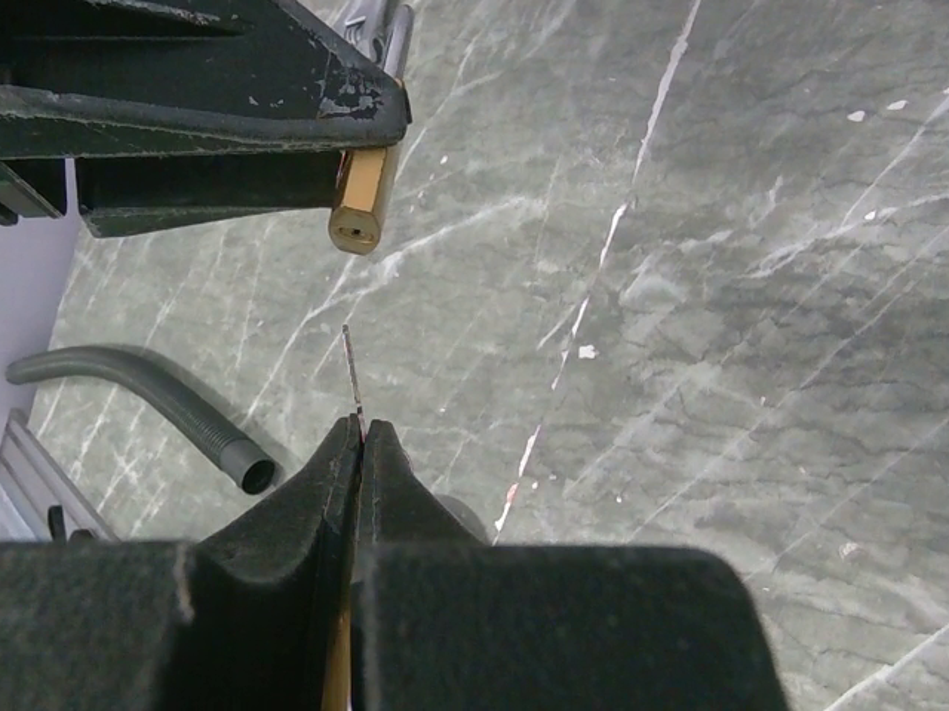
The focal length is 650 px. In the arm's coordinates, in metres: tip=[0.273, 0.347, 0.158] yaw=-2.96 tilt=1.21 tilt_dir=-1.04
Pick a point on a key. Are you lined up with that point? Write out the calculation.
Key: at (352, 371)
Going straight down, the gripper lands at: (618, 456)
Error right in the picture: about -0.138 m
Error up in the picture: about 0.049 m
Picture right, in the arm's axes = (cos(yaw), sin(yaw)) = (cos(-2.96), sin(-2.96)) = (-0.984, -0.181)
Picture up, in the arm's axes = (-sin(yaw), cos(yaw)) = (0.181, -0.984)
Move = error right * picture right + error up * picture up = -0.138 * (-0.984, -0.181) + 0.049 * (0.181, -0.984) = (0.145, -0.023) m
Goal = tip + move = (0.273, 0.347) + (0.145, -0.023) = (0.418, 0.324) m
Distance to move = sqrt(0.145^2 + (-0.023)^2) = 0.147 m
Lined up (within 0.02 m)? 0.147 >= 0.02, so no
